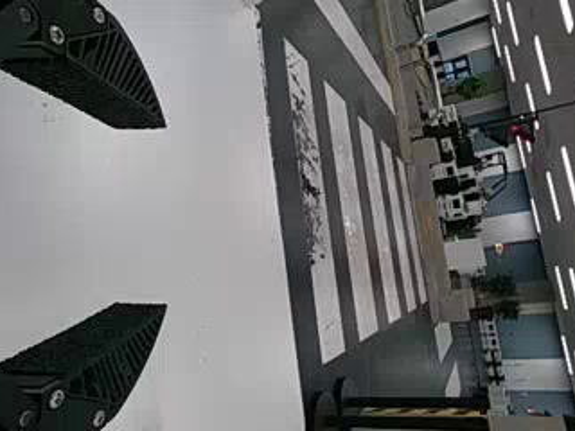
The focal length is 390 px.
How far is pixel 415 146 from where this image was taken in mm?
6478

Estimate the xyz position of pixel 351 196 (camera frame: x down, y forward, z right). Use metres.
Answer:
(-0.171, 3.525, 0.579)

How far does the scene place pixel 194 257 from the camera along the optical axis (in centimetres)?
46.3

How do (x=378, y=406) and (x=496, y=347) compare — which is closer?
(x=378, y=406)

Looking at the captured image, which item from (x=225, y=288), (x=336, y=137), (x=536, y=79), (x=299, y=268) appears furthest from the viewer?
(x=536, y=79)

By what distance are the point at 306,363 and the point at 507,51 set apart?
12771 mm

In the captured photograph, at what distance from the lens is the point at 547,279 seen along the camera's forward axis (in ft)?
42.446

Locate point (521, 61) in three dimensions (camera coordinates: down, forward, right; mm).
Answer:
(-3958, 9769, 6032)

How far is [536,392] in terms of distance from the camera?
12.545 m

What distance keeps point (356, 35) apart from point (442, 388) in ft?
17.387

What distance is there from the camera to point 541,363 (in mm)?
12641

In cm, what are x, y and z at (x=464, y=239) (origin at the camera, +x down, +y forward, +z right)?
(51.6, 816.4, 376.1)

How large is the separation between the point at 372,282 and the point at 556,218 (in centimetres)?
850.7

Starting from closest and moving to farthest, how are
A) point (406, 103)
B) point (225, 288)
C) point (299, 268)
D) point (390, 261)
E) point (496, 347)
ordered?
point (225, 288), point (299, 268), point (390, 261), point (406, 103), point (496, 347)

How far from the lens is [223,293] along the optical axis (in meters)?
0.494

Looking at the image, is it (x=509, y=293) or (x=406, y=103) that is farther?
(x=509, y=293)

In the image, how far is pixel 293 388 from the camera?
60.2 cm

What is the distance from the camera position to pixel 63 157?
1.129 ft

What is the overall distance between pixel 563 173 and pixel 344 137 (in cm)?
668.6

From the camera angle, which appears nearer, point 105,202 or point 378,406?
point 105,202

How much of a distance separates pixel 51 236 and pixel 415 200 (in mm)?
6732

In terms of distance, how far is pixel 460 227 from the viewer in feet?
31.697

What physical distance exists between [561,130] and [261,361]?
877.6 centimetres
